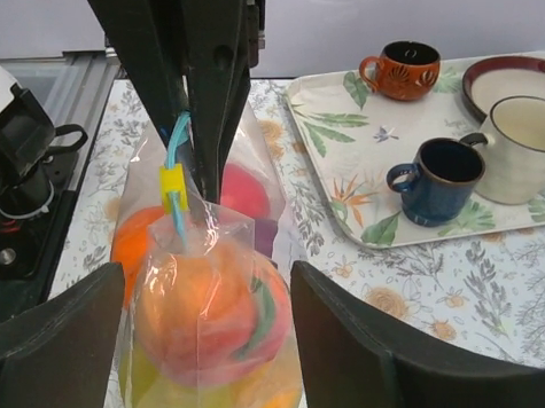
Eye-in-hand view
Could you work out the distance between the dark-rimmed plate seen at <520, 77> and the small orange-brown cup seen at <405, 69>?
Best guess: 19.9 cm.
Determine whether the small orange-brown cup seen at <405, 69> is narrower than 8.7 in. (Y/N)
Y
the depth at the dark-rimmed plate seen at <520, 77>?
About 63.6 cm.
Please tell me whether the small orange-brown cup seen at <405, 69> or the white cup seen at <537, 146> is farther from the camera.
The small orange-brown cup sits farther back.
